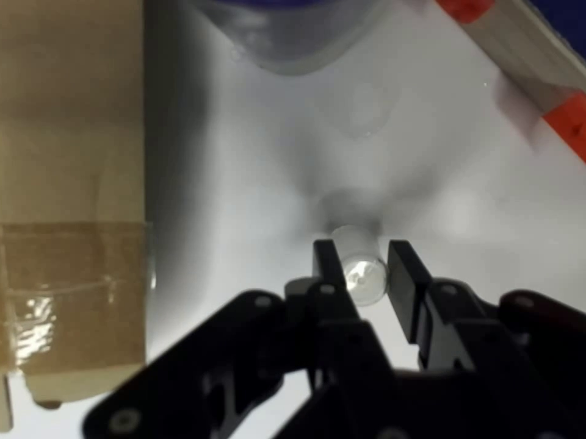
Q: How far do you reckon point (49, 304) is from the spot at (294, 37), in m? Leave out the unit.
A: 0.126
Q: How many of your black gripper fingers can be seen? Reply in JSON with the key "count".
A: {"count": 2}
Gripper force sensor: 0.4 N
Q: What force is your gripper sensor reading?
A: 0.4 N
Q: How far off is the spot at (294, 37) from whoever took this picture, in m? Leave out the unit.
A: 0.170
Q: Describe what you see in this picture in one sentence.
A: A black gripper is positioned around a small clear cylindrical object on a pale surface, with a taped brown cardboard item on the left and a red-ended strip-like object at the upper right.
Q: Need the farther of point (318, 210) and point (49, 304) from the camera.
A: point (318, 210)
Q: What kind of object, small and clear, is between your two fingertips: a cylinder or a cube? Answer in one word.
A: Cylinder
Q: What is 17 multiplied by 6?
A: 17 multiplied by 6 is 102.
